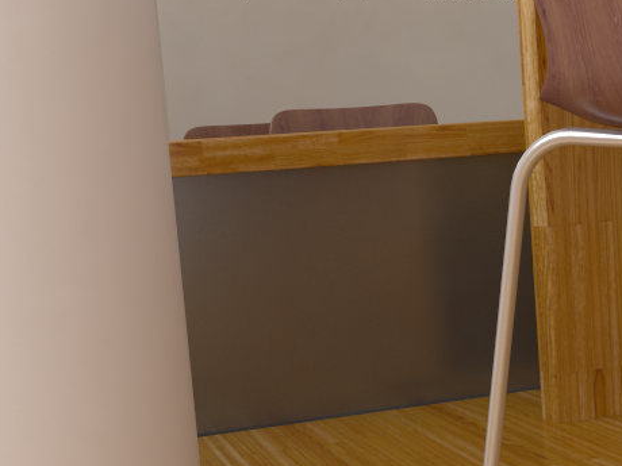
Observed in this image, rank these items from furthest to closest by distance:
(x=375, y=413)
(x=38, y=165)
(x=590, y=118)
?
(x=375, y=413) > (x=38, y=165) > (x=590, y=118)

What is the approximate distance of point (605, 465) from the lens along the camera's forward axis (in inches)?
52.0

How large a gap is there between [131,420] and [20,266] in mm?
167

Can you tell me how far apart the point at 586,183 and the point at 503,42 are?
12.2 m

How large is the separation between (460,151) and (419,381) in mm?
345

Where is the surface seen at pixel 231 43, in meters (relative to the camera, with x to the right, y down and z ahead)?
(-0.80, -1.95, 12.70)

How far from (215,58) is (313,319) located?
11151 millimetres

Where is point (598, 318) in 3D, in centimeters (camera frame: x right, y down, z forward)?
(38, 11, 156)

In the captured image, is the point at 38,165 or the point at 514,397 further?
the point at 514,397

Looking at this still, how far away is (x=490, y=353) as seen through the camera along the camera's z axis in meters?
1.79

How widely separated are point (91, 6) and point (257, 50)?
1186 centimetres

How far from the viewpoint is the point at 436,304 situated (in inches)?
69.6

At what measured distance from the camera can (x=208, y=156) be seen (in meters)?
1.67

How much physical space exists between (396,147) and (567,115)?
0.94 ft

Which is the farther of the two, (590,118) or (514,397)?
(514,397)

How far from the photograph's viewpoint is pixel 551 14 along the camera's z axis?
2.57 feet

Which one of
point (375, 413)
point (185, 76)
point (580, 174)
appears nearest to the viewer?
point (580, 174)

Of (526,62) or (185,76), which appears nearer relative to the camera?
(526,62)

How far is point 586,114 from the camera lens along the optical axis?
81 centimetres

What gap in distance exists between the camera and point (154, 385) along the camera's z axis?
107 cm

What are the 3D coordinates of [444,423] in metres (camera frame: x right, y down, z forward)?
(0.18, 0.26, 1.62)

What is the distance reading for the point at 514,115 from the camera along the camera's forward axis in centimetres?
1348

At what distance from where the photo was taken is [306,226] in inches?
67.6
